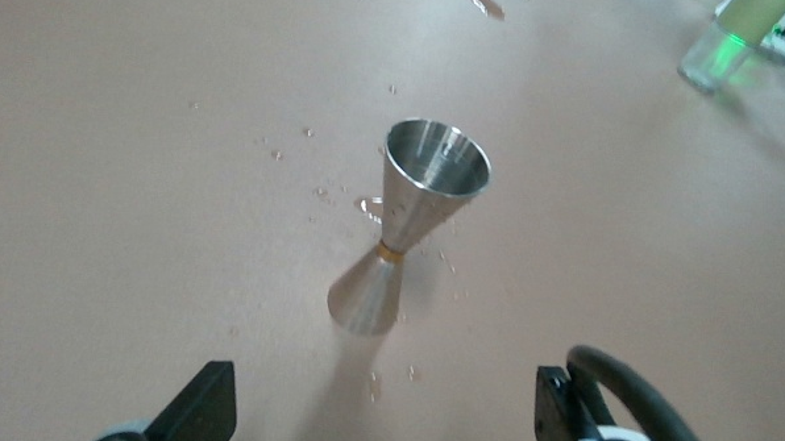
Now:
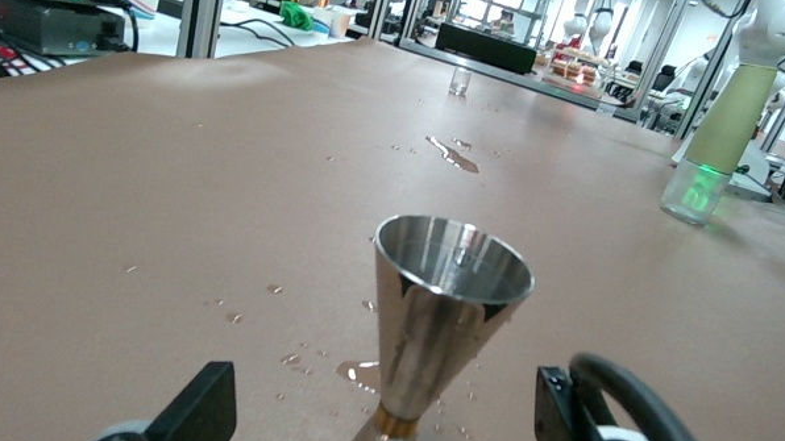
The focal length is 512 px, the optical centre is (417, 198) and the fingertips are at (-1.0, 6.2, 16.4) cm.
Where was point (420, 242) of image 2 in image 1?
[418, 137]
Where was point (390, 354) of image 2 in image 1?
[388, 213]
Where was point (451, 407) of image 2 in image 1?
[436, 239]
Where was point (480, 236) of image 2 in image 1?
[462, 138]
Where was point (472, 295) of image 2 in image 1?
[445, 187]
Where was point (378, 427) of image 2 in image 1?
[378, 253]
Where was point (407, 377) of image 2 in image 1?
[398, 229]
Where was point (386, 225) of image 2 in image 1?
[393, 127]
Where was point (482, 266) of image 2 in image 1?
[461, 160]
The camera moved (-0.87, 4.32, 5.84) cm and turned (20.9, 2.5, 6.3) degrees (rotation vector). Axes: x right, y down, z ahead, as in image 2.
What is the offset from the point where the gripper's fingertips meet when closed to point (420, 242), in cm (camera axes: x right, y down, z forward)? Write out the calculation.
Match in image 1: (418, 137)
Lens distortion: small
Without the rotation = (418, 137) rotated by (-20.9, -2.5, -6.3) degrees = (399, 328)
Parallax in y = 328 - 242 = 86 px
Pixels from centre = 328 - 198 = 130 px
Depth = (focal length * move down - pixels from centre * move ahead) / parallax = (512 * 4.32 - 130 * 5.84) / 86 = (2211.84 - 759.2) / 86 = 1452.64 / 86 = 16.9 cm
Right of the camera = (x - centre x) * depth / focal length = (420 - 417) * 16.9 / 512 = 0.1 cm
Down from the camera = (y - centre y) * depth / focal length = (242 - 198) * 16.9 / 512 = 1.5 cm
Offset = (right, down, depth) - fingertips = (0.1, 1.5, 16.9) - (-1.0, 6.2, 16.4) = (1.1, -4.7, 0.5) cm
Would closing now pinch that exact spot? no
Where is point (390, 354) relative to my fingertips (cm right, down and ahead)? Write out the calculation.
Match in image 1: (388, 213)
Lens distortion: small
Without the rotation = (388, 213) rotated by (-20.9, -2.5, -6.3) degrees = (375, 416)
Parallax in y = 416 - 354 = 62 px
Pixels from centre = 416 - 198 = 218 px
Depth = (focal length * move down - pixels from centre * move ahead) / parallax = (512 * 4.32 - 218 * 5.84) / 62 = (2211.84 - 1273.12) / 62 = 938.72 / 62 = 15.1 cm
Right of the camera = (x - centre x) * depth / focal length = (390 - 417) * 15.1 / 512 = -0.8 cm
Down from the camera = (y - centre y) * depth / focal length = (354 - 198) * 15.1 / 512 = 4.6 cm
Offset = (right, down, depth) - fingertips = (-0.8, 4.6, 15.1) - (-1.0, 6.2, 16.4) = (0.2, -1.6, -1.3) cm
Would closing now pinch that exact spot? maybe
